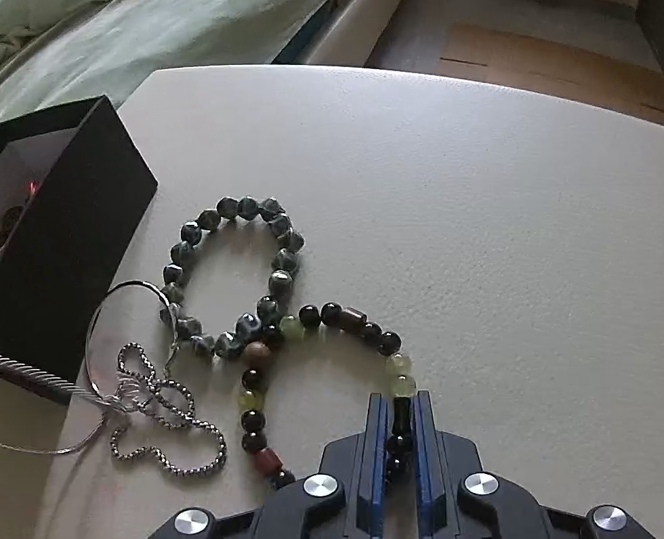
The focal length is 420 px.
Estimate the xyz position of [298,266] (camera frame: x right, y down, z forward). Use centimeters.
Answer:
(-1.3, -0.1, 15.8)

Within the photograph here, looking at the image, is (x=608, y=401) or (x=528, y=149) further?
(x=528, y=149)

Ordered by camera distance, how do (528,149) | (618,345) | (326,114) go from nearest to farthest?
1. (618,345)
2. (528,149)
3. (326,114)

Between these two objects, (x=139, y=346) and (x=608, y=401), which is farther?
(x=139, y=346)

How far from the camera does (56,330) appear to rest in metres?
0.139

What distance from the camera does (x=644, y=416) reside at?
0.339 feet

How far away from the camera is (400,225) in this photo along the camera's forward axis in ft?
0.524

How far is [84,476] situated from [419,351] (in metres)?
0.137

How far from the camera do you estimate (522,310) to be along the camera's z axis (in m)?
0.133

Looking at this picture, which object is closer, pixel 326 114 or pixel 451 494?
pixel 451 494

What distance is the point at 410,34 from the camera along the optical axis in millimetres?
1051

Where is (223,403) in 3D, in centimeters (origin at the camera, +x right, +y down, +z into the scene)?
(-3.8, 4.5, 13.5)

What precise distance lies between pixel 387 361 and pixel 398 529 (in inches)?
2.11

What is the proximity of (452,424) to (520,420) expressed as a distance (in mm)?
22

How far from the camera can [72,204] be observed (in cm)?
14.1

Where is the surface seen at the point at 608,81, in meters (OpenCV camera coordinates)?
(0.716, -0.531, 0.860)

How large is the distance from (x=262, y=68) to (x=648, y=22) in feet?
4.887

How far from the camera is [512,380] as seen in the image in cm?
12.1

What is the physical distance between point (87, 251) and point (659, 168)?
265mm

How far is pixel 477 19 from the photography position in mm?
1074

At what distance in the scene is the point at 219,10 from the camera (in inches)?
13.54

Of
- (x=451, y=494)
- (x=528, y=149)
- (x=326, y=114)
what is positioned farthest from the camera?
(x=326, y=114)

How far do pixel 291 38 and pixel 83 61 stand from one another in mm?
259
